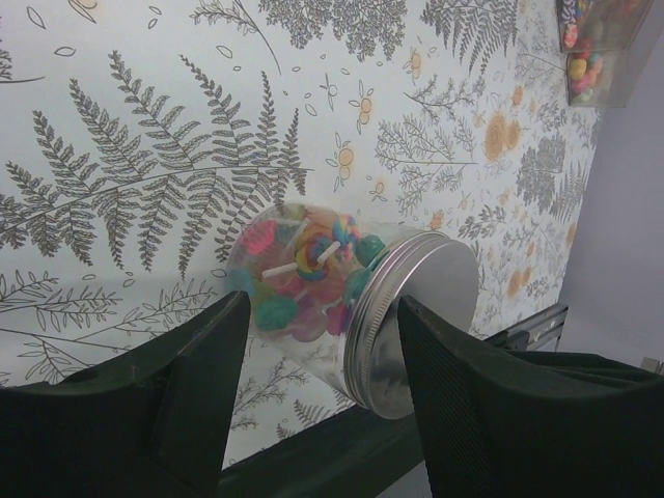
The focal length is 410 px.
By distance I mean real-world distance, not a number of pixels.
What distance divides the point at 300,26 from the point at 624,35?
423 mm

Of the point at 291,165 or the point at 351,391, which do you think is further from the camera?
the point at 291,165

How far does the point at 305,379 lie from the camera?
286 millimetres

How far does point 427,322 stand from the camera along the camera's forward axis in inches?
4.39

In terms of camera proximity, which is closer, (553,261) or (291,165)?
(291,165)

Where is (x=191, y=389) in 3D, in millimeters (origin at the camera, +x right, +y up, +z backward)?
(-29, -30, -89)

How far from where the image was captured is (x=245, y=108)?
0.204 meters

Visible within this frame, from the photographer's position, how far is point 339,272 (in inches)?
6.74

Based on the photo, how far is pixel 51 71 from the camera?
14.6 cm

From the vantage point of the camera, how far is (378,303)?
153 mm

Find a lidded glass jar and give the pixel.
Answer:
(296,338)

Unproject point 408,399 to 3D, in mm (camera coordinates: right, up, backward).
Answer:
(37, -64, -176)

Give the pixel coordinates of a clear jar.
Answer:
(312,322)

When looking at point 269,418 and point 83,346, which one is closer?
point 83,346

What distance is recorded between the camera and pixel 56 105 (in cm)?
15.0

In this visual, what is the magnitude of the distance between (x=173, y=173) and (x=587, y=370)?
0.655 ft

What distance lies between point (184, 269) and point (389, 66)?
18.7 centimetres

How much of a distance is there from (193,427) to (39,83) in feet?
0.444

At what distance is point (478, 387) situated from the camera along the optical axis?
7.1 cm

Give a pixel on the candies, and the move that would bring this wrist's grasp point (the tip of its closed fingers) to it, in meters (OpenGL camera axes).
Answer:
(312, 254), offset (-0.004, 0.017, -0.036)
